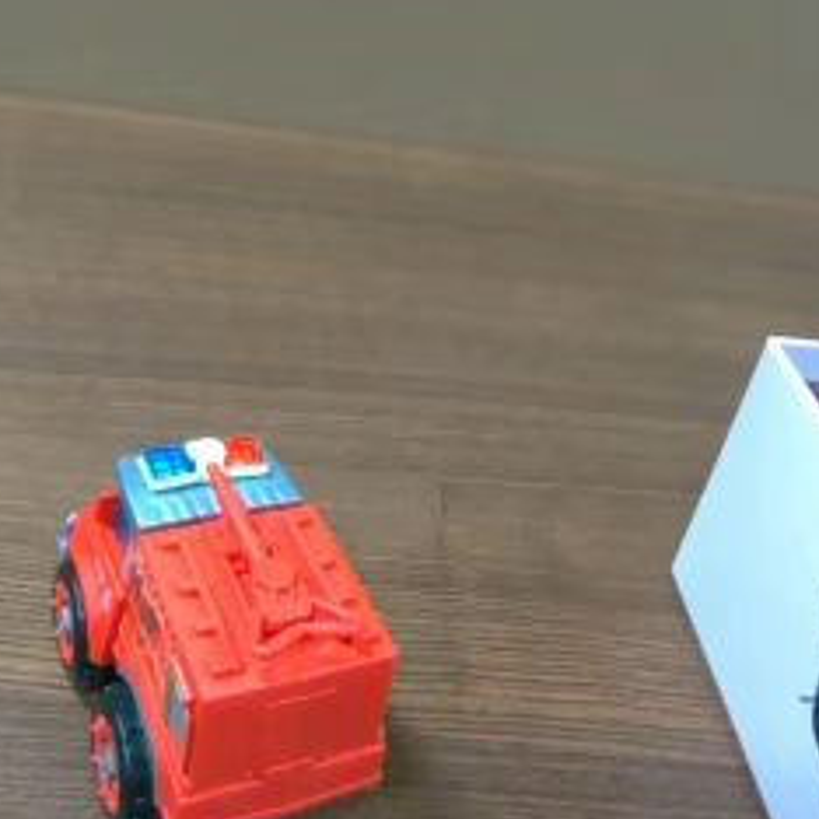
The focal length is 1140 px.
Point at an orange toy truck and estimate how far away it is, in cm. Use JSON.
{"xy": [222, 635], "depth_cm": 22.9}
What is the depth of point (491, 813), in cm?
27.7
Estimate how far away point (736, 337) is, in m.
0.492
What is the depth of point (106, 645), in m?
0.268
